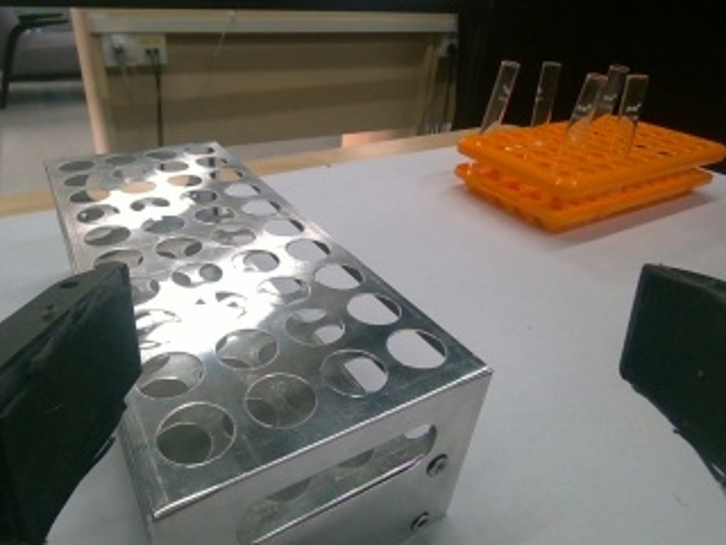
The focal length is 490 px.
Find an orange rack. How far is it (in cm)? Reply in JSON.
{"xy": [566, 185], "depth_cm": 37.0}
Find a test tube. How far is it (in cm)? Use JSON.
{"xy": [509, 71], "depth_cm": 41.1}
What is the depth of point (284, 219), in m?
0.230
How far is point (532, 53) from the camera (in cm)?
139.1
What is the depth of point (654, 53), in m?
1.118
